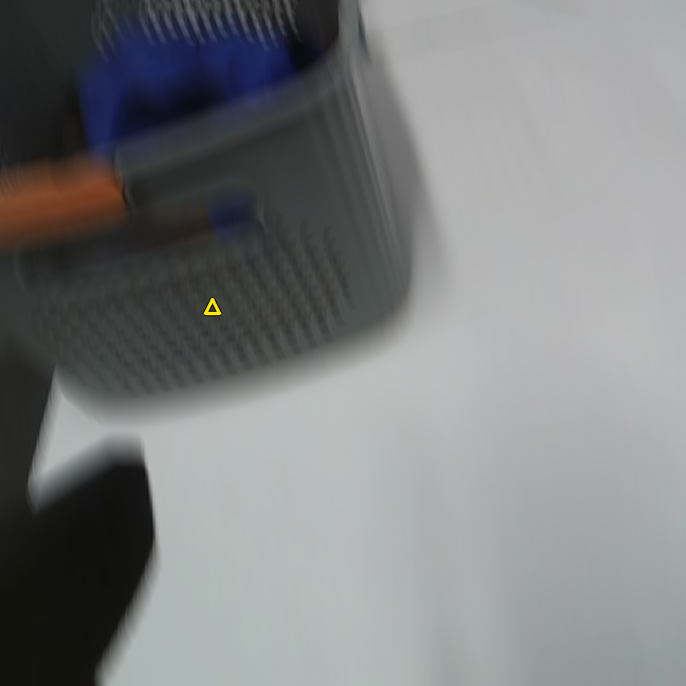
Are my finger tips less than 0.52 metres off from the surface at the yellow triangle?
yes

